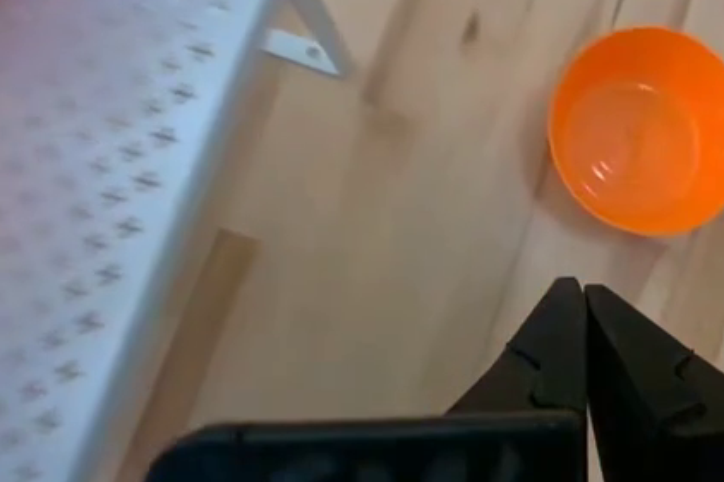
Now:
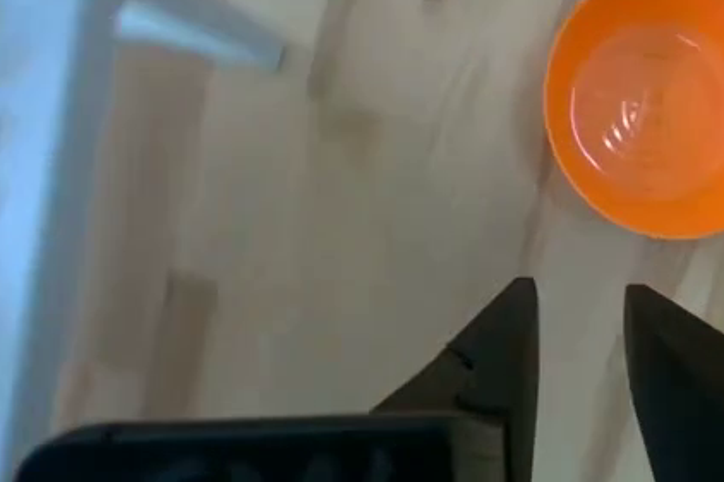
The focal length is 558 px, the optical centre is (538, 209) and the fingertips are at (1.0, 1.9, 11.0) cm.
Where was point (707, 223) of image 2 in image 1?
[669, 224]
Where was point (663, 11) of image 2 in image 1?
[643, 66]
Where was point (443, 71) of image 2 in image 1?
[470, 95]
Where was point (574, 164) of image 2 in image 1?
[570, 175]
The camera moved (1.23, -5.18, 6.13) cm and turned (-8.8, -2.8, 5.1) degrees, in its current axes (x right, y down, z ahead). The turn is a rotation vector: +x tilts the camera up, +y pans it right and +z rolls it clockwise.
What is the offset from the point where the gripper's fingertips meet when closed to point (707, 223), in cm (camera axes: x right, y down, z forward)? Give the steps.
Match in image 1: (669, 224)
Lens distortion: small
Corrected for the turn = (669, 224) rotated by (8.8, 2.8, -5.1) degrees = (696, 124)
Shift in y = 124 - 223 = -99 px
Pixels from centre = 124 - 209 = -85 px
Depth = (focal length · move down - pixels from centre · move ahead) / shift = (558 · (-5.18) - (-85) · 6.13) / (-99) = (-2890.44 - (-521.05)) / (-99) = -2369.39 / (-99) = 23.9 cm
Right of the camera = (x - centre x) · depth / focal length = (707 - 538) · 23.9 / 558 = 7.2 cm
Down from the camera = (y - centre y) · depth / focal length = (223 - 209) · 23.9 / 558 = 0.6 cm
From the fingertips = (right, down, depth) - fingertips = (7.2, 0.6, 23.9) - (1.0, 1.9, 11.0) = (6.2, -1.3, 12.9) cm
Between the fingers? no
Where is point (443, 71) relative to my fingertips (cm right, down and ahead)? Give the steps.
Match in image 1: (470, 95)
Lens distortion: small
Corrected for the turn = (470, 95) rotated by (8.8, 2.8, -5.1) degrees = (481, 9)
Shift in y = 9 - 71 = -62 px
Pixels from centre = 9 - 209 = -200 px
Depth = (focal length · move down - pixels from centre · move ahead) / shift = (558 · (-5.18) - (-200) · 6.13) / (-62) = (-2890.44 - (-1226)) / (-62) = -1664.44 / (-62) = 26.8 cm
Right of the camera = (x - centre x) · depth / focal length = (443 - 538) · 26.8 / 558 = -4.6 cm
Down from the camera = (y - centre y) · depth / focal length = (71 - 209) · 26.8 / 558 = -6.6 cm
From the fingertips = (right, down, depth) - fingertips = (-4.6, -6.6, 26.8) - (1.0, 1.9, 11.0) = (-5.6, -8.5, 15.8) cm
Between the fingers? no
